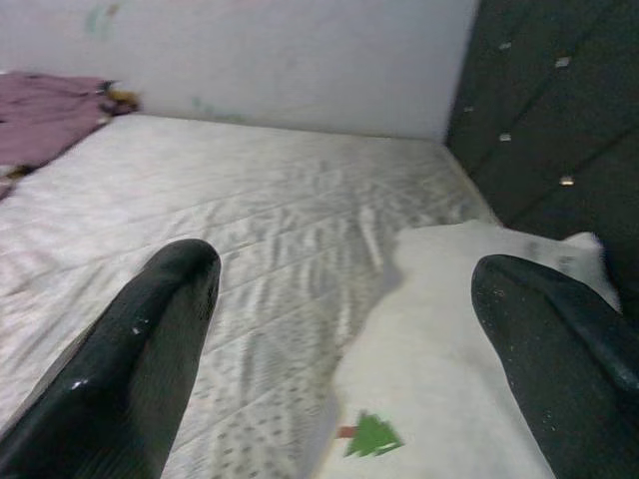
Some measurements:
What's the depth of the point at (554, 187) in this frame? 28.9 inches.
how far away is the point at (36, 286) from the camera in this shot 24.6 inches.
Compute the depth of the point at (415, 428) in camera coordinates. 12.8 inches.
